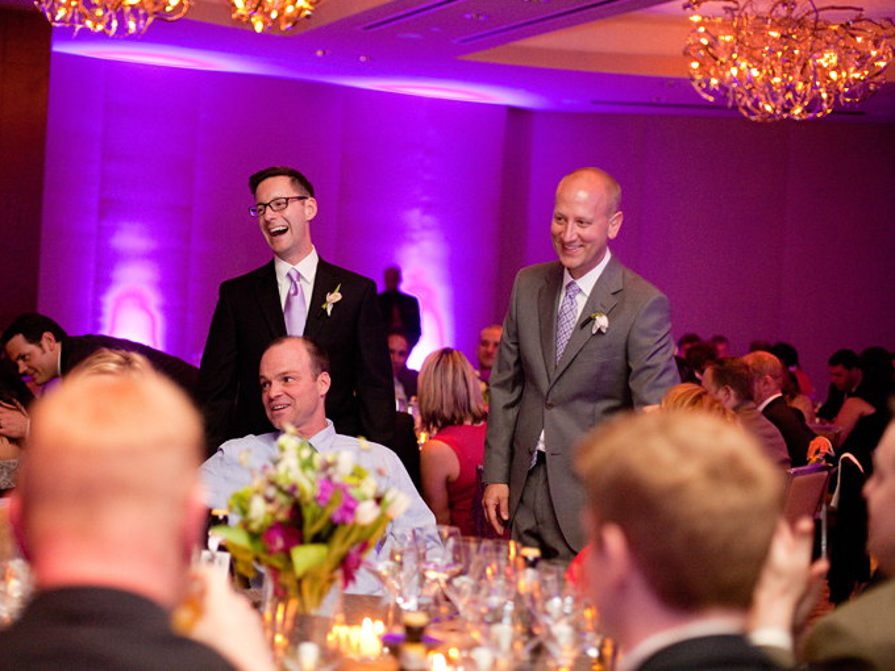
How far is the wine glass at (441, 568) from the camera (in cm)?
231.4
